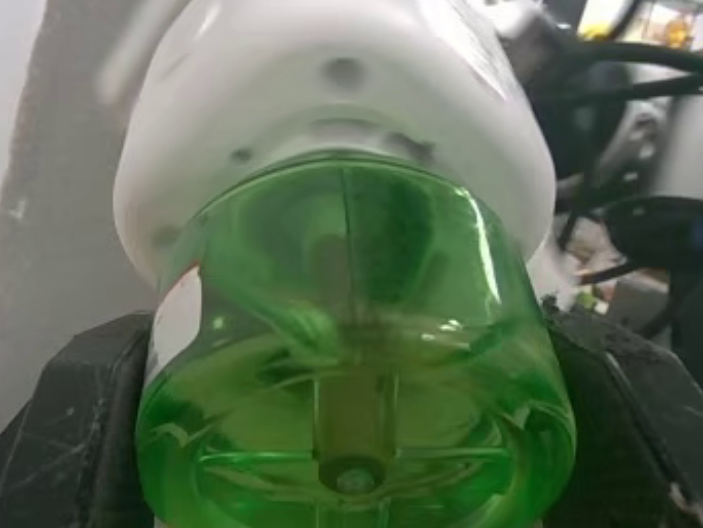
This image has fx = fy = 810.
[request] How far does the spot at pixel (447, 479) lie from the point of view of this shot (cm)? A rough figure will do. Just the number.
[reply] 8
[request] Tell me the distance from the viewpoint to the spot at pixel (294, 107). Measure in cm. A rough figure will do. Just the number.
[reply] 10
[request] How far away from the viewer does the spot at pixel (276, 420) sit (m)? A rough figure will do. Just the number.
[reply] 0.07
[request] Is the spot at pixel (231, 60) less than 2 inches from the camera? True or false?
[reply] false
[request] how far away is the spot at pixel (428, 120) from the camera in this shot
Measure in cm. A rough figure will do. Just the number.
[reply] 10
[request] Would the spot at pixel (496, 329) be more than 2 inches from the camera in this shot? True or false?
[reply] true
